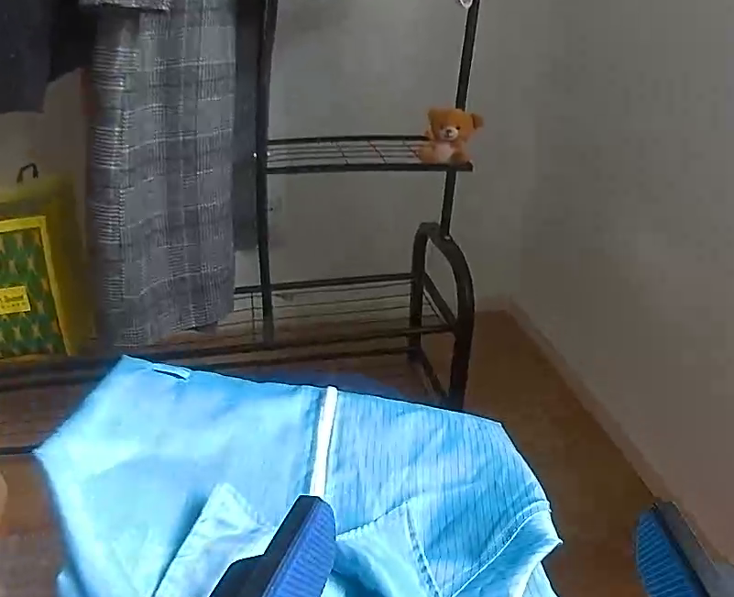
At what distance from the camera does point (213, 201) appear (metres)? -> 0.833
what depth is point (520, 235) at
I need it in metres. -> 1.581
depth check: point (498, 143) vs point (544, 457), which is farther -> point (498, 143)
